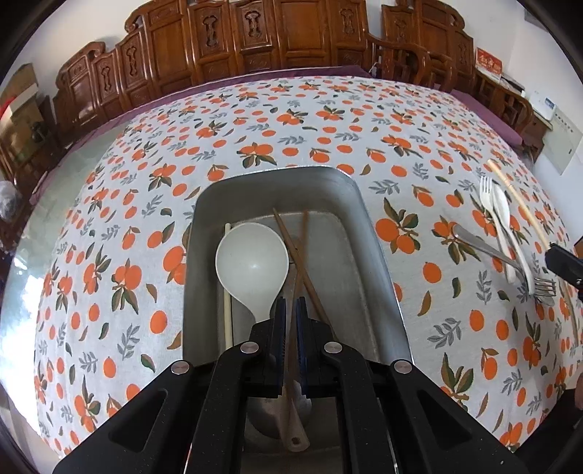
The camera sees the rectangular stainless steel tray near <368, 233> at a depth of 14.6 cm.
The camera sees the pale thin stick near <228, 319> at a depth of 16.1 cm.
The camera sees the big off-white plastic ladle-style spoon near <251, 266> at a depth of 16.1 cm.
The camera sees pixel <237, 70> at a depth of 86.4 cm.
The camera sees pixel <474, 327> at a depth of 14.2 cm.
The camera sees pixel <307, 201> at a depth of 20.1 cm.
